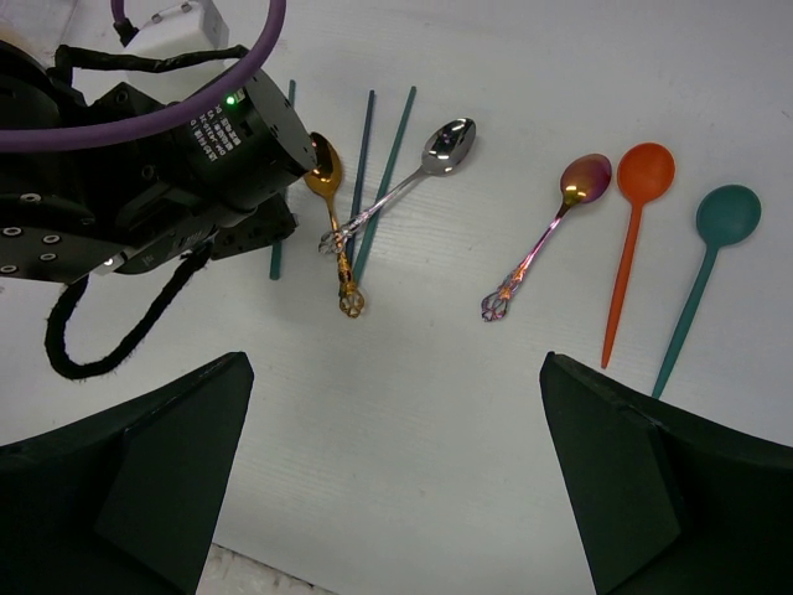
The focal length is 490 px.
If this photo were rotated a quarter turn anticlockwise, which part would the teal spoon located at (726, 213) end up in, top or bottom? Return JSON.
=> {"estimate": "top"}
Taking x as the pixel column, increasing rightward, which object would argmax over x return: the orange spoon located at (644, 167) or the silver spoon located at (446, 146)? Return JSON.
=> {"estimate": "the orange spoon"}
After an up-down flip of the picture, where would the iridescent purple spoon located at (582, 180) sit relative to the teal spoon located at (726, 213): right or left? Return JSON.
=> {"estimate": "left"}
Passing an item from the spot of the silver spoon located at (446, 146) to the spot of the orange spoon located at (644, 167), which image direction does it move: left or right? Return JSON.
=> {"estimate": "right"}
Turned upside down, would this picture show the iridescent purple spoon located at (582, 180) on the gripper's left? Return JSON.
=> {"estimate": "yes"}
